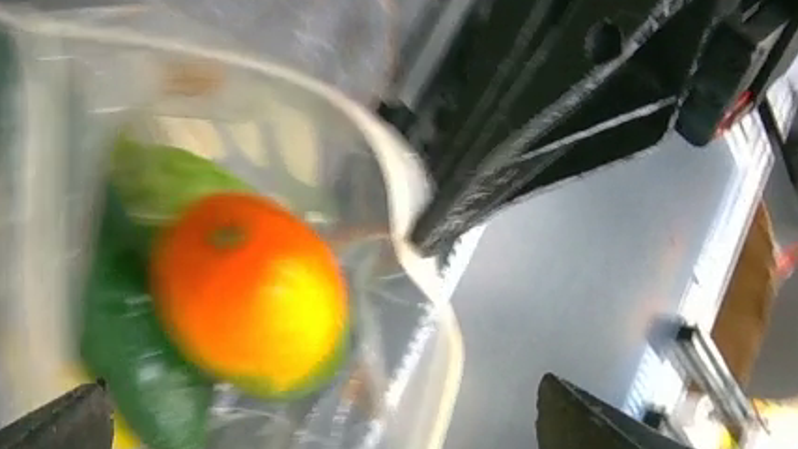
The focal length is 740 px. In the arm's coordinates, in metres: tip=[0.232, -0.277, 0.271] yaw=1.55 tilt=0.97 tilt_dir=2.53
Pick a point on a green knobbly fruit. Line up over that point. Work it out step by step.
Green knobbly fruit: at (139, 358)
Going straight down, the gripper lands at: (82, 321)
Error right in the image ≈ 0.014 m
Error up in the image ≈ -0.013 m
Image right, in the arm's axes = (cos(yaw), sin(yaw)) = (cos(1.55), sin(1.55)) = (0.021, 1.000)
Image up, in the arm's axes = (-sin(yaw), cos(yaw)) = (-1.000, 0.021)
Move = error right × image right + error up × image up = 0.014 × (0.021, 1.000) + (-0.013) × (-1.000, 0.021) = (0.013, 0.014) m
Goal = tip + move = (0.232, -0.277) + (0.013, 0.014) = (0.245, -0.263) m
Length of the move = √(0.013² + 0.014²) = 0.019 m
Already lined up (within 0.02 m)? 0.019 < 0.02, so yes
